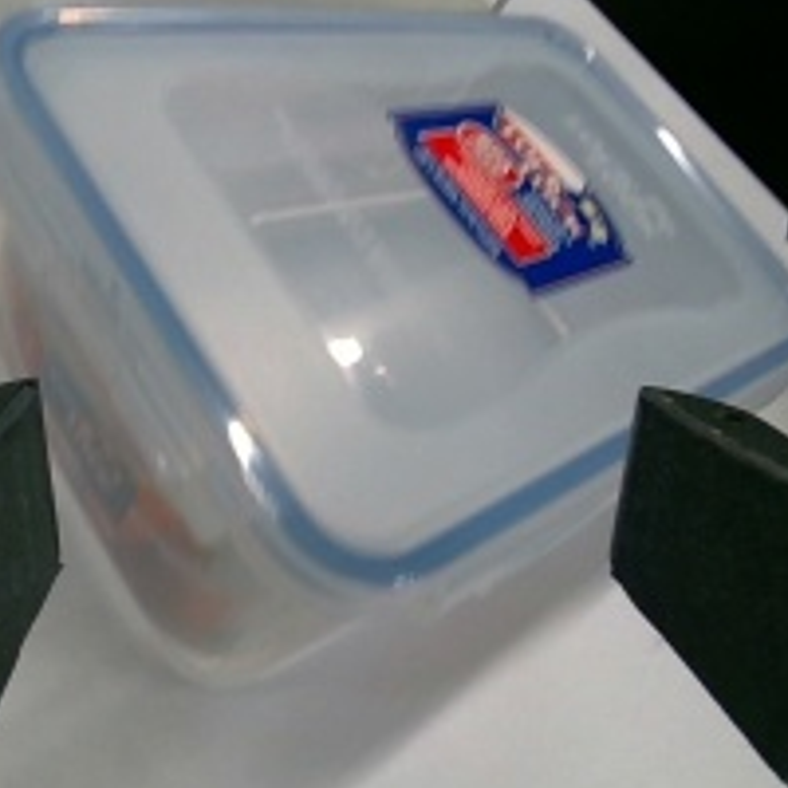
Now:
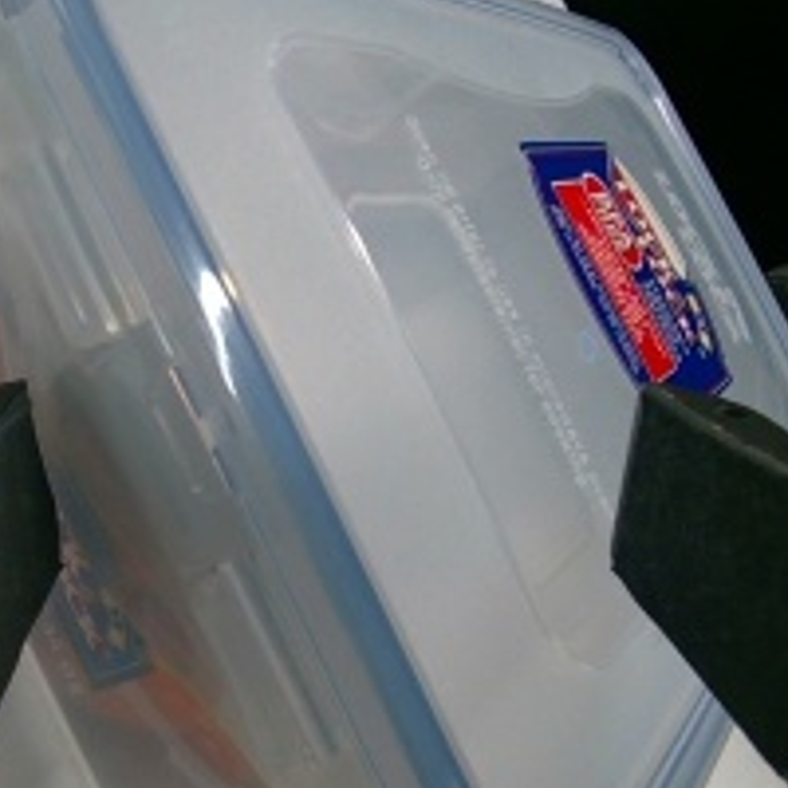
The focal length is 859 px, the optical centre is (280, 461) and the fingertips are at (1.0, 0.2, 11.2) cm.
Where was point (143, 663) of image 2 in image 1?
[133, 488]
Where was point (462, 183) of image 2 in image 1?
[334, 155]
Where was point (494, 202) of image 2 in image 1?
[369, 165]
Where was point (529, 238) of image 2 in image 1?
[401, 186]
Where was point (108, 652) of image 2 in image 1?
[116, 489]
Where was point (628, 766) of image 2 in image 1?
[478, 493]
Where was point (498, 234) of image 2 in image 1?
[368, 188]
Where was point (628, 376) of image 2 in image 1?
[495, 268]
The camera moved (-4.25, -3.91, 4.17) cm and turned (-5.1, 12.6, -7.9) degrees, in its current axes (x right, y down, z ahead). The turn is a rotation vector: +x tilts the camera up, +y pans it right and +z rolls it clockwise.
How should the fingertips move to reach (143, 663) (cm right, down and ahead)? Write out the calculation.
Same point in image 1: (133, 488)
Lens distortion: small
Corrected for the turn = (133, 488) rotated by (5.1, -12.6, 7.9) degrees = (-70, 375)
Parallax in y = 375 − 663 = -288 px
Pixels from centre = 375 − 461 = -86 px
Depth = (focal length × move down − pixels from centre × move ahead) ÷ parallax = (859 × (-3.91) − (-86) × 4.17) ÷ (-288) = (-3358.69 − (-358.62)) ÷ (-288) = -3000.07 ÷ (-288) = 10.4 cm
Right of the camera = (x − centre x) × depth ÷ focal length = (143 − 280) × 10.4 ÷ 859 = -1.7 cm
Down from the camera = (y − centre y) × depth ÷ focal length = (663 − 461) × 10.4 ÷ 859 = 2.4 cm
Offset = (right, down, depth) − fingertips = (-1.7, 2.4, 10.4) − (1.0, 0.2, 11.2) = (-2.7, 2.2, -0.8) cm
Would closing now pinch that exact spot? no
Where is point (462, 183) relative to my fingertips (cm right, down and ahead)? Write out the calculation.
Same point in image 1: (334, 155)
Lens distortion: small
Corrected for the turn = (334, 155) rotated by (5.1, -12.6, 7.9) degrees = (192, 62)
Parallax in x = 192 − 462 = -270 px
Pixels from centre = 192 − 280 = -88 px
Depth = (focal length × move right − pixels from centre × move ahead) ÷ parallax = (859 × (-4.25) − (-88) × 4.17) ÷ (-270) = (-3650.75 − (-366.96)) ÷ (-270) = -3283.79 ÷ (-270) = 12.2 cm
Right of the camera = (x − centre x) × depth ÷ focal length = (462 − 280) × 12.2 ÷ 859 = 2.6 cm
Down from the camera = (y − centre y) × depth ÷ focal length = (183 − 461) × 12.2 ÷ 859 = -3.9 cm
Offset = (right, down, depth) − fingertips = (2.6, -3.9, 12.2) − (1.0, 0.2, 11.2) = (1.6, -4.1, 1.0) cm
Would closing now pinch that exact spot? no
